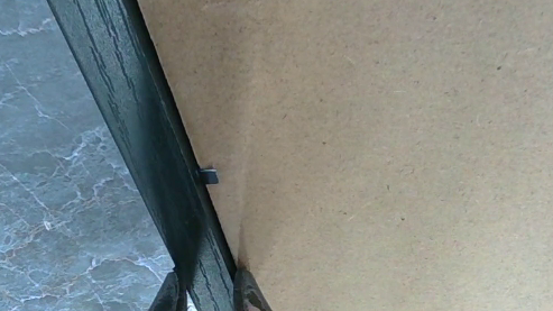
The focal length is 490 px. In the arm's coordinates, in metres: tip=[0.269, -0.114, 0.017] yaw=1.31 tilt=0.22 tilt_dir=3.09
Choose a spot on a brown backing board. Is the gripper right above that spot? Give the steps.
Brown backing board: pixel (430, 98)
Going straight down, the gripper lands at: (213, 267)
Gap right in the picture ~ 0.053 m
Gap up in the picture ~ 0.059 m
Picture right, in the arm's axes = (cos(yaw), sin(yaw)) = (cos(1.31), sin(1.31)) = (0.258, 0.966)
Picture up, in the arm's axes = (-sin(yaw), cos(yaw)) = (-0.966, 0.258)
Move = gap right * picture right + gap up * picture up = 0.053 * (0.258, 0.966) + 0.059 * (-0.966, 0.258) = (-0.043, 0.066) m
New position = tip + move = (0.269, -0.114) + (-0.043, 0.066) = (0.226, -0.048) m
Length of the move = sqrt((-0.043)**2 + 0.066**2) = 0.079 m
Lined up (within 0.02 m)? 0.079 >= 0.02, so no
